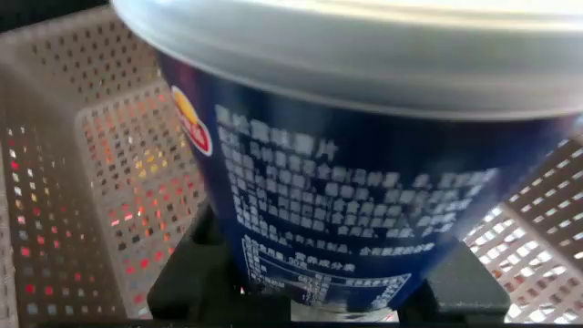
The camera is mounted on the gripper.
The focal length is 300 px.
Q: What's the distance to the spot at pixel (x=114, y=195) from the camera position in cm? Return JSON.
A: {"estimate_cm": 25.9}
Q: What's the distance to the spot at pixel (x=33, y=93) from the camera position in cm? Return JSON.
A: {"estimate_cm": 25.9}
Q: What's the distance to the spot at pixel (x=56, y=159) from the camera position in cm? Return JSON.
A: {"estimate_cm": 24.0}
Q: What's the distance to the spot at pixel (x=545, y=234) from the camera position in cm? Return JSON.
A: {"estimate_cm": 23.5}
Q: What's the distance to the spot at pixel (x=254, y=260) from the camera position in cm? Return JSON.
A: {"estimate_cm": 6.9}
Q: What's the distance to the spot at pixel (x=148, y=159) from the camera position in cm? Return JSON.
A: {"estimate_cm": 27.7}
